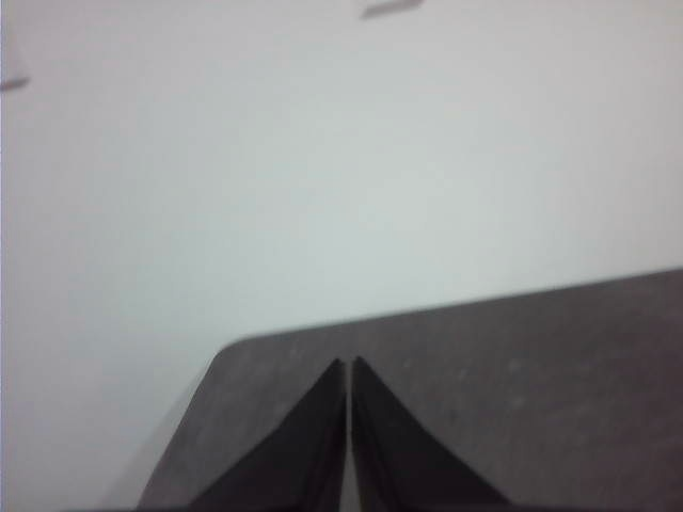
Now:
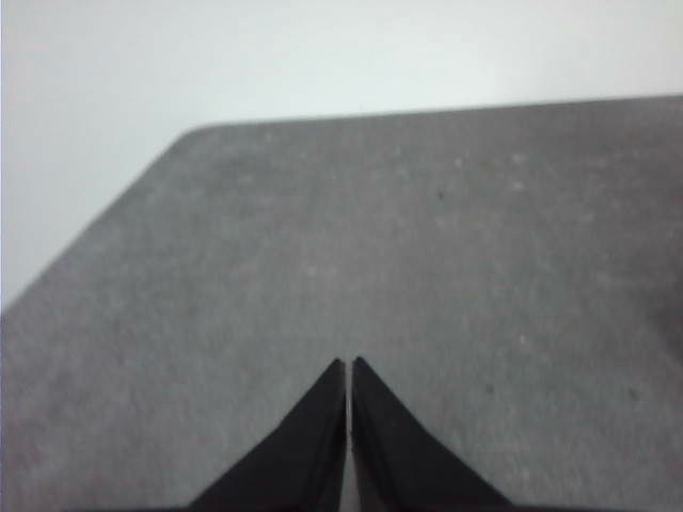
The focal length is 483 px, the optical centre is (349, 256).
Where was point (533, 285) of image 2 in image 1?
out of view
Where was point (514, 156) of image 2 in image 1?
[507, 366]
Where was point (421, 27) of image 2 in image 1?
[409, 251]
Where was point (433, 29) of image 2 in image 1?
[420, 251]
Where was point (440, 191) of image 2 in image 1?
[447, 417]
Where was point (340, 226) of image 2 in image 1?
hidden
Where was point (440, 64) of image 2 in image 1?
[430, 276]
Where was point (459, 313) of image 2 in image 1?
out of view
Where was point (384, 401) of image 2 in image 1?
on the gripper
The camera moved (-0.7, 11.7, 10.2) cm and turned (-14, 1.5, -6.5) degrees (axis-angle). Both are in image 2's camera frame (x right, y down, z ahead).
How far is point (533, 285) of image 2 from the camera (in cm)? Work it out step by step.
Match in image 1: out of view, so can't triangulate
Depth ≈ 34.0 cm
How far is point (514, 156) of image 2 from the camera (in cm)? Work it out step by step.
Match in image 1: (507, 366)
Lens distortion: small
Without the rotation = (507, 366) rotated by (14, -1.5, 6.5) degrees = (482, 262)
Shift in y = 262 − 156 = 106 px
Pixels from centre = 262 − 256 = 6 px
Depth = (focal length × move down − pixels from centre × move ahead) / shift = (483 × 11.7 − 6 × 10.2) / 106 = (5651.1 − 61.2) / 106 = 5589.9 / 106 = 52.7 cm
